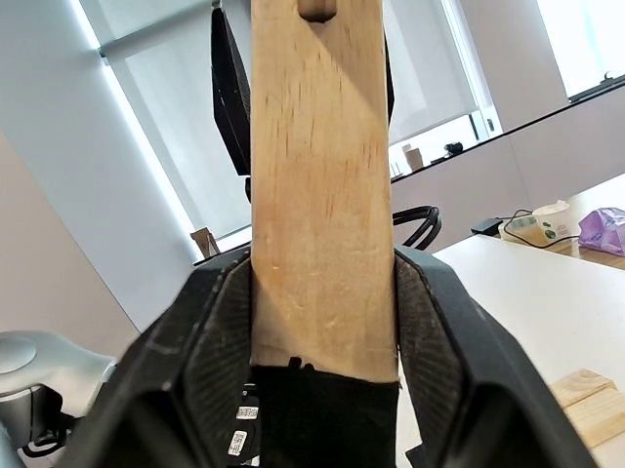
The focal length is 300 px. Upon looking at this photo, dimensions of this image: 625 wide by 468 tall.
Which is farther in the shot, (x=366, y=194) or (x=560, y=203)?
(x=560, y=203)

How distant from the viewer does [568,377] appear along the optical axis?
1.240 feet

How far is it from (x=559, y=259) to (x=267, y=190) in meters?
0.781

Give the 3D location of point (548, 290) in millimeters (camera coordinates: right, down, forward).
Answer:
(435, 93, 568)

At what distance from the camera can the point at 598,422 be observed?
309 millimetres

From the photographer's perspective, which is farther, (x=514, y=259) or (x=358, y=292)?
(x=514, y=259)

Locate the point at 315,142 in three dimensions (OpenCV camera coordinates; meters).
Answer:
(-0.001, -0.028, 0.084)

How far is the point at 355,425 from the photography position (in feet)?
0.263

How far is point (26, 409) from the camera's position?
0.237 meters

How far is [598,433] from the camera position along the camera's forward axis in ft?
0.983

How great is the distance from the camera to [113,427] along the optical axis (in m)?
0.050

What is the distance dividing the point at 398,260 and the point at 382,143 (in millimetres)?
33

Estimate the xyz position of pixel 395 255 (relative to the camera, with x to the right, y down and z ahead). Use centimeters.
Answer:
(2.1, 0.4, 8.4)

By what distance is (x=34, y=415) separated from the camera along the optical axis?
24.3cm

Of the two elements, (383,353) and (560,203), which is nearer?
(383,353)

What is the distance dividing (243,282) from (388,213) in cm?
4.3

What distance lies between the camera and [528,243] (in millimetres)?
791

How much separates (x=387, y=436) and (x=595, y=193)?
118.8cm

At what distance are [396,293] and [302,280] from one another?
26mm

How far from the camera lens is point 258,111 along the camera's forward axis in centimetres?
8.5
